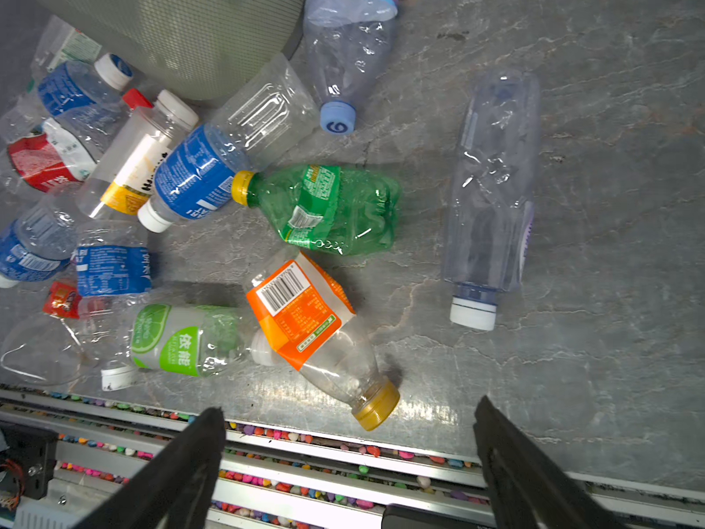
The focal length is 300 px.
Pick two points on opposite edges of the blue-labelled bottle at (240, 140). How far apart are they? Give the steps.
Actual size ≈ 20.7 cm
Edge pixels: (146, 227), (302, 85)
Size in pixels = √((302 - 146)² + (227 - 85)²) = 211 px
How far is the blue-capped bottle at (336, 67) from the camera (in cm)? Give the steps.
Actual size ≈ 7.4 cm
Edge pixels: (309, 67), (385, 67)
Size in pixels = 385 - 309 = 76 px
Depth = focal length · actual size / size in pixels = 300 · 7.4 / 76 = 29.2 cm
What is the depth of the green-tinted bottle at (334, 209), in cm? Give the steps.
Actual size ≈ 15.0 cm
Edge pixels: (233, 197), (396, 217)
Size in pixels = √((396 - 233)² + (217 - 197)²) = 164 px
Depth = focal length · actual size / size in pixels = 300 · 15.0 / 164 = 27.4 cm
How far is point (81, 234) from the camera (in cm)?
30.5
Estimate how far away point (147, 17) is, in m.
0.227
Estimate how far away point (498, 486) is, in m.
0.080
